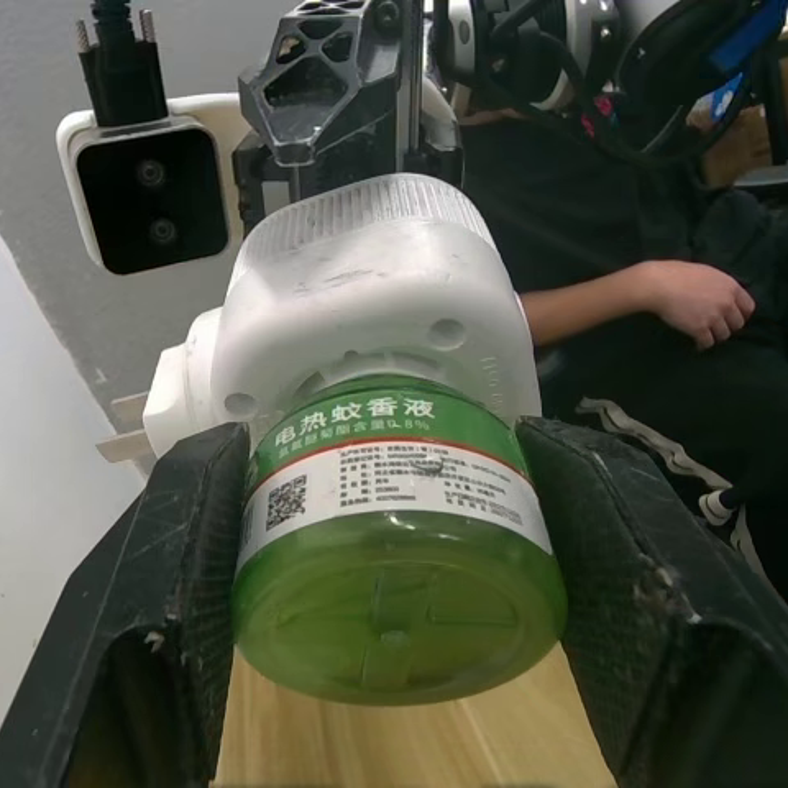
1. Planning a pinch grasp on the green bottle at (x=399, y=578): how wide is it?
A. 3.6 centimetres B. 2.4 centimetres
A.
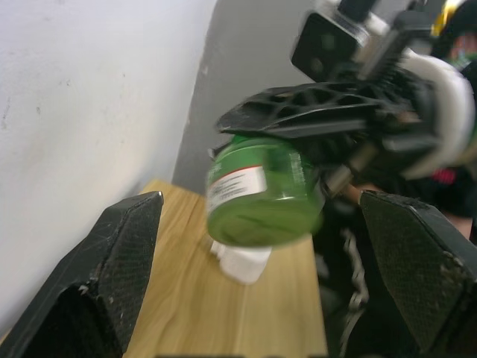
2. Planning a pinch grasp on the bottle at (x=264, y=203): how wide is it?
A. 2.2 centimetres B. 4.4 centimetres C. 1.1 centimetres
B.
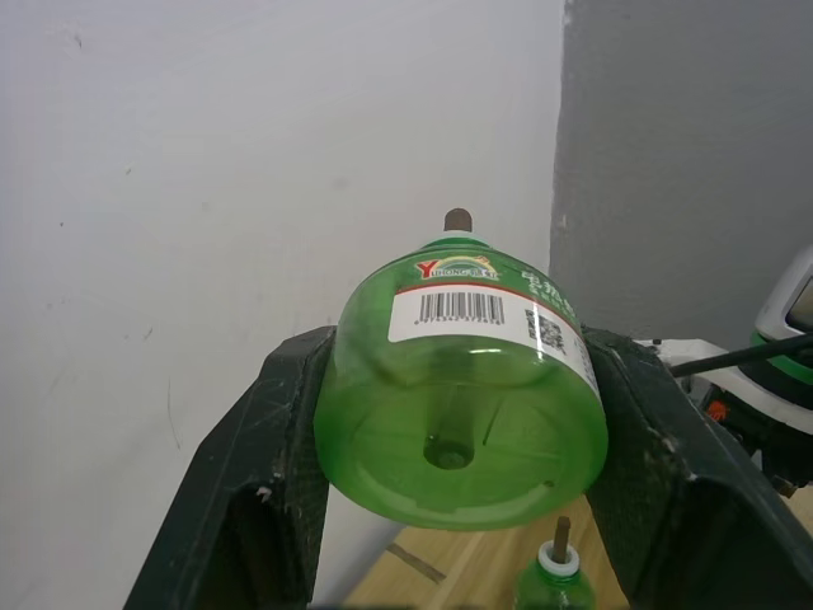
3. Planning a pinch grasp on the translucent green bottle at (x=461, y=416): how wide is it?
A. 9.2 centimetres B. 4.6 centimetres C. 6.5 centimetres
B.
